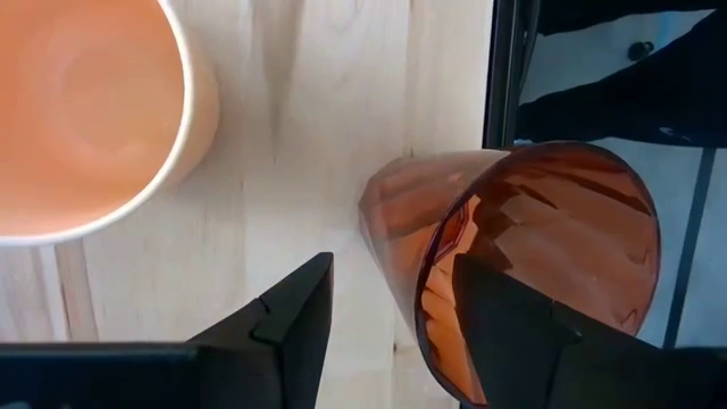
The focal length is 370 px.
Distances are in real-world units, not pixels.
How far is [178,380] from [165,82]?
6.99 inches

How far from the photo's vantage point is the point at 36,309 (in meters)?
0.18

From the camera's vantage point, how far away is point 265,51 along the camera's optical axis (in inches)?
7.32

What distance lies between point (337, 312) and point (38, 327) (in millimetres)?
151

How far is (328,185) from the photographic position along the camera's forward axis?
0.684 ft

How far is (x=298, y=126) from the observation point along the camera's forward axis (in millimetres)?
198

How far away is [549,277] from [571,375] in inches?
4.07

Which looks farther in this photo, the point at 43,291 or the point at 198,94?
the point at 43,291

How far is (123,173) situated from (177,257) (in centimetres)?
4.9

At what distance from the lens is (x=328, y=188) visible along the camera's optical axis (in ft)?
0.69

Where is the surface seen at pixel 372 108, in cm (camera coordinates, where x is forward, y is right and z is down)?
(20.7, 0.3, -5.6)

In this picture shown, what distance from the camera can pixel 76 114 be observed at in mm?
167

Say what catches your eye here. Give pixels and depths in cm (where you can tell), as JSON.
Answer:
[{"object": "wall", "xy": [391, 232]}, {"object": "red translucent cup", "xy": [534, 227], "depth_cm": 15.8}]

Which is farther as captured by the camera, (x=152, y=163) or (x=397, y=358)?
(x=397, y=358)

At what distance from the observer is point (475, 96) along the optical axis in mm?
225

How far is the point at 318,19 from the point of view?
7.49 inches

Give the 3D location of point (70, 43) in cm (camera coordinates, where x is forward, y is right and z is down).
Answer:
(16.2, -13.1, -7.3)

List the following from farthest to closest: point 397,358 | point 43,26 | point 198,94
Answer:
point 397,358
point 43,26
point 198,94
